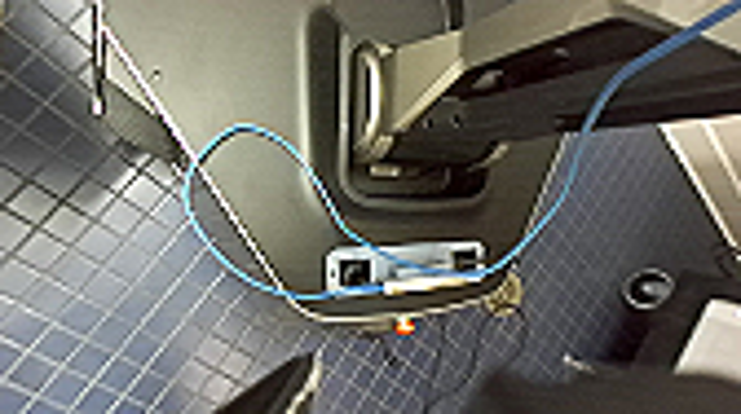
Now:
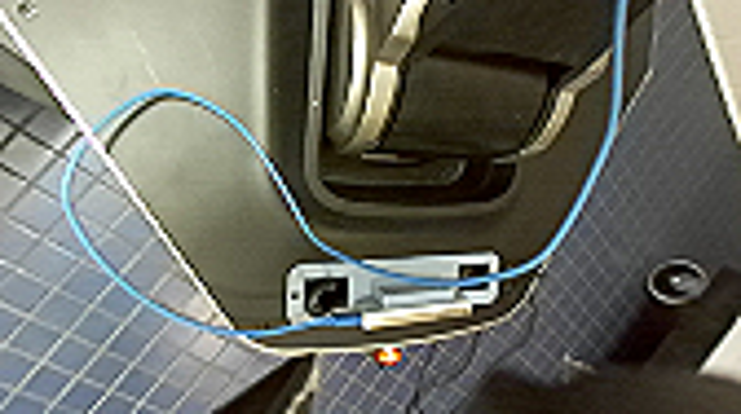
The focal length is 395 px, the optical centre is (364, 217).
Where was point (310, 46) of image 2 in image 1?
[339, 90]
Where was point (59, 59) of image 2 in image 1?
[175, 106]
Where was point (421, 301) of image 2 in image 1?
[427, 273]
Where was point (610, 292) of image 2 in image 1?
[592, 304]
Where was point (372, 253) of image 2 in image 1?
[387, 240]
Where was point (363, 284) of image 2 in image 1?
[382, 266]
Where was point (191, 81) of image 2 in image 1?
[258, 118]
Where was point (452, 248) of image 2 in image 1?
[446, 236]
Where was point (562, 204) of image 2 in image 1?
[526, 200]
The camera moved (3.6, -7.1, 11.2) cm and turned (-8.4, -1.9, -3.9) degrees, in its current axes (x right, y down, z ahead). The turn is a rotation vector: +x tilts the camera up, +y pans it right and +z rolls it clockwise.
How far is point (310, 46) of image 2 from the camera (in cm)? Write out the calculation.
In image 1: (339, 90)
Lens distortion: small
Corrected for the turn = (339, 90) rotated by (8.4, 1.9, 3.9) degrees = (362, 22)
Shift in x = 362 - 310 = 52 px
Pixels from centre = 362 - 364 = -2 px
Depth = (focal length * move right - pixels from centre * move ahead) / shift = (395 * 3.6 - (-2) * 11.2) / 52 = (1422 - (-22.4)) / 52 = 1444.4 / 52 = 27.8 cm
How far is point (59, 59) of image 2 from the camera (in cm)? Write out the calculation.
In image 1: (175, 106)
Lens distortion: small
Corrected for the turn = (175, 106) rotated by (8.4, 1.9, 3.9) degrees = (191, 30)
Shift in x = 191 - 59 = 132 px
Pixels from centre = 191 - 364 = -173 px
Depth = (focal length * move right - pixels from centre * move ahead) / shift = (395 * 3.6 - (-173) * 11.2) / 132 = (1422 - (-1937.6)) / 132 = 3359.6 / 132 = 25.5 cm
